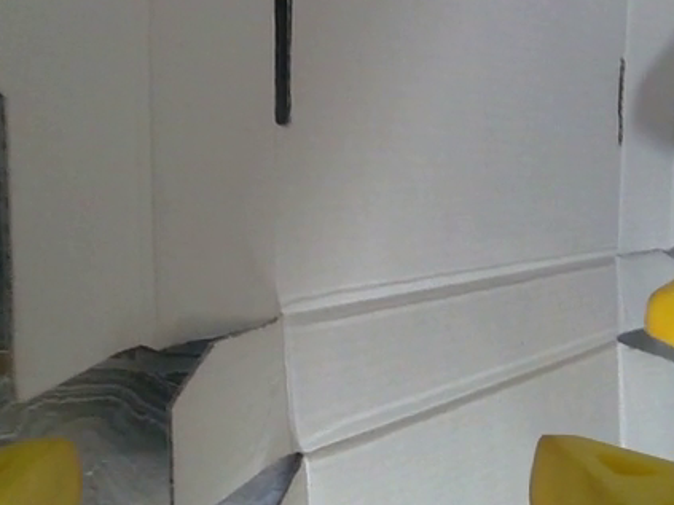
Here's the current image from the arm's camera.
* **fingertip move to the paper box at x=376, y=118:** Right by 2.3 cm / up by 2.2 cm / forward by 12.2 cm
